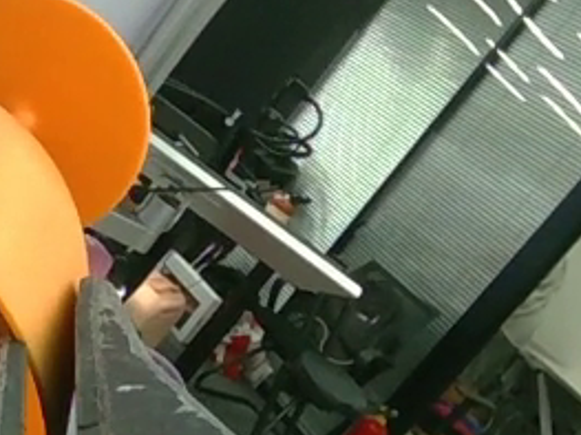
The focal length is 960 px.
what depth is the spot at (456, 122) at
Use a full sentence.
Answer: The spot at (456, 122) has a depth from the camera of 14.7 ft.
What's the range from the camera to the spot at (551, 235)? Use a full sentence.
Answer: The camera sees the spot at (551, 235) at a depth of 13.8 ft.
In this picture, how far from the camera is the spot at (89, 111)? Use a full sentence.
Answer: The camera is separated from the spot at (89, 111) by 0.9 ft.
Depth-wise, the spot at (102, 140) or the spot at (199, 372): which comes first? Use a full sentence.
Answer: Looking at the spot at (102, 140) and the spot at (199, 372), the camera sits closer to the spot at (102, 140).
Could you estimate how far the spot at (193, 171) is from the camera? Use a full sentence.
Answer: From the viewpoint of this photo, the spot at (193, 171) is 3.3 ft away.
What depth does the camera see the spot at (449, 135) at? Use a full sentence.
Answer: The image puts the spot at (449, 135) at a depth of 14.7 ft.
